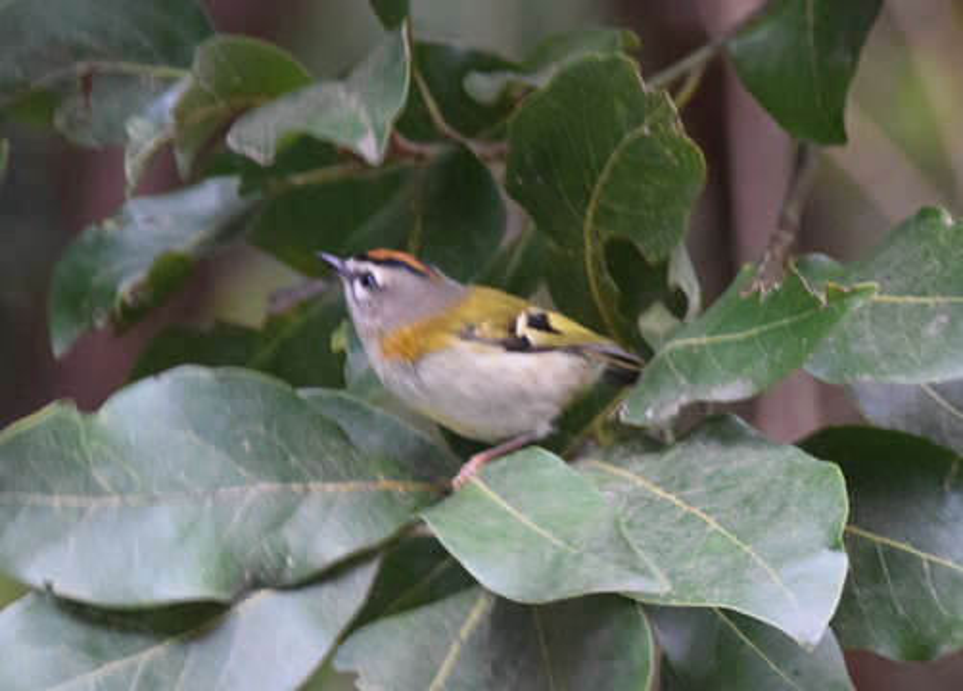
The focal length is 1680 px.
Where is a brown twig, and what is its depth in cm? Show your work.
Position in the image: (787, 221)
Opposite edges: (762, 294), (812, 144)
Span in the image = sqrt((812 - 762)**2 + (294 - 144)**2) = 158 px
Real span ~ 4.1 cm
Distance = focal length * real span / span in the image = 1680 * 4.1 / 158 = 43.6 cm
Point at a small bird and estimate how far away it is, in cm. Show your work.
Position in the image: (472, 350)
Opposite edges: (319, 254), (626, 384)
Span in the image = sqrt((626 - 319)**2 + (384 - 254)**2) = 333 px
Real span ~ 8.0 cm
Distance = focal length * real span / span in the image = 1680 * 8.0 / 333 = 40.4 cm
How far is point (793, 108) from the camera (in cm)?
42.6
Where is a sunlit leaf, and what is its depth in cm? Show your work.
Position in the image: (601, 179)
Opposite edges: (599, 56), (605, 331)
Span in the image = sqrt((605 - 599)**2 + (331 - 56)**2) = 275 px
Real span ~ 5.9 cm
Distance = focal length * real span / span in the image = 1680 * 5.9 / 275 = 36.0 cm
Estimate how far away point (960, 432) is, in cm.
36.6
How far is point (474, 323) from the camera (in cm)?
41.6
